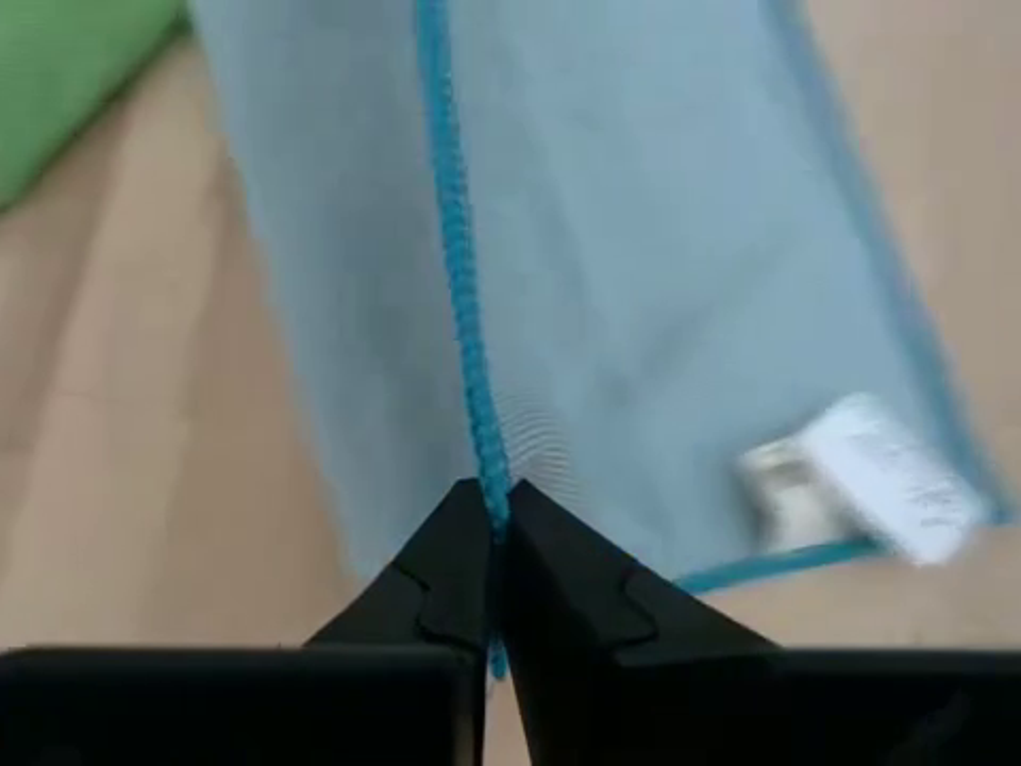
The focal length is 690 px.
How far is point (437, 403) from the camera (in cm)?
22.0
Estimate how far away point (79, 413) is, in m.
0.225
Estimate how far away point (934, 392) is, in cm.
22.3
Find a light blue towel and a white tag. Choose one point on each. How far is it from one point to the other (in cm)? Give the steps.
Light blue towel: pixel (698, 294), depth ≈ 23.2 cm
White tag: pixel (911, 501), depth ≈ 21.5 cm
Gap across the image ≈ 9.1 cm
Depth gap = 23.2 - 21.5 = 1.7 cm
Total distance = sqrt(gap across the image^2 + depth gap^2) = sqrt(9.1^2 + 1.7^2) = 9.3 cm
